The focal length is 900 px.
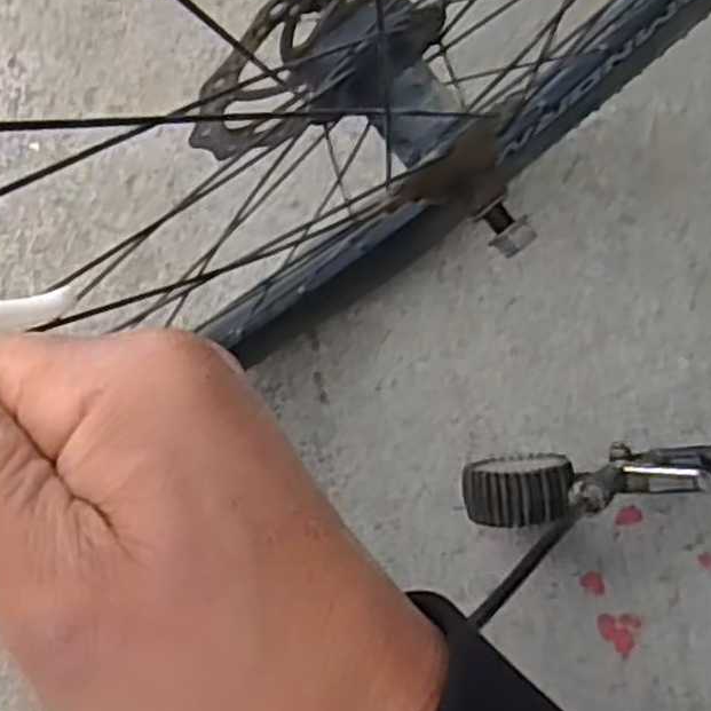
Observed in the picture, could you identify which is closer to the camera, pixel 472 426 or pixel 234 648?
pixel 234 648

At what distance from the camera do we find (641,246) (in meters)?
0.666

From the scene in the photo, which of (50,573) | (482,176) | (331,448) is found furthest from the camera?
(331,448)

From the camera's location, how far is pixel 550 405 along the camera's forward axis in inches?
26.25

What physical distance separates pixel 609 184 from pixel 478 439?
8.31 inches

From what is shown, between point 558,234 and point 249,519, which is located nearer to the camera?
point 249,519

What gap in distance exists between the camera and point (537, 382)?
0.665m

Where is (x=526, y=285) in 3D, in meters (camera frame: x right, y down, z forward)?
(0.125, -0.052, 0.670)

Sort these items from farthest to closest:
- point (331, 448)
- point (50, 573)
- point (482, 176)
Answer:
point (331, 448)
point (482, 176)
point (50, 573)

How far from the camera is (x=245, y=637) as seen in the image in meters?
0.172

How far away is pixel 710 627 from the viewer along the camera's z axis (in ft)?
2.170

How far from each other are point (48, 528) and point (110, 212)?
0.511m

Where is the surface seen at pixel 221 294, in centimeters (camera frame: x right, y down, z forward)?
(-9.8, -4.5, 65.3)

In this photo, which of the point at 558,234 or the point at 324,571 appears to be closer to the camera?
the point at 324,571

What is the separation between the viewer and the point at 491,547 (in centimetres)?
65.9

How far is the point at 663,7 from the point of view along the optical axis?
0.530 m

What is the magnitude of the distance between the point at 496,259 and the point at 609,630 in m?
0.271

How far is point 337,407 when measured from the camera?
25.68 inches

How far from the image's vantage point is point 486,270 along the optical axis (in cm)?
66.6

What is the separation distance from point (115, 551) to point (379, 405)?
48.9cm

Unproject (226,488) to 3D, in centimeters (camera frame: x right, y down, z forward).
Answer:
(-2.5, 2.5, 17.6)

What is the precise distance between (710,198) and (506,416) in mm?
220
